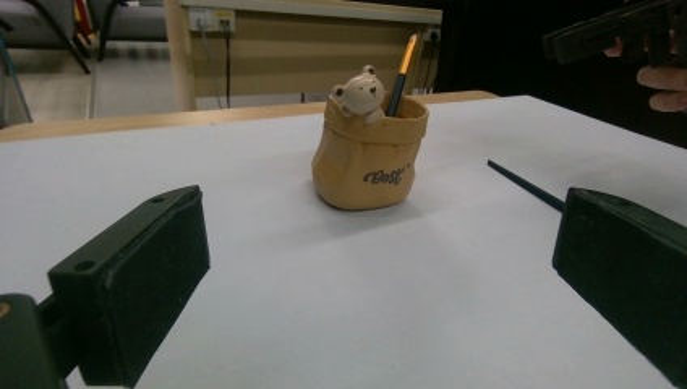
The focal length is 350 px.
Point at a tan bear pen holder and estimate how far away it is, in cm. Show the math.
Pixel: (363, 161)
Edge pixels: (322, 140), (413, 162)
Apparent size = sqrt((413 - 322)^2 + (162 - 140)^2) = 94 px
Physical size ≈ 7.1 cm
Depth = focal length * physical size / apparent size = 350 * 7.1 / 94 = 26.4 cm
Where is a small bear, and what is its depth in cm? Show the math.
Pixel: (358, 94)
Edge pixels: (342, 109), (383, 86)
Apparent size = sqrt((383 - 342)^2 + (109 - 86)^2) = 47 px
Physical size ≈ 3.0 cm
Depth = focal length * physical size / apparent size = 350 * 3.0 / 47 = 22.3 cm
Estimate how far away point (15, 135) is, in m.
0.36
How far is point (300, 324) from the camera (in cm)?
18.4
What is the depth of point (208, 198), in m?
0.27
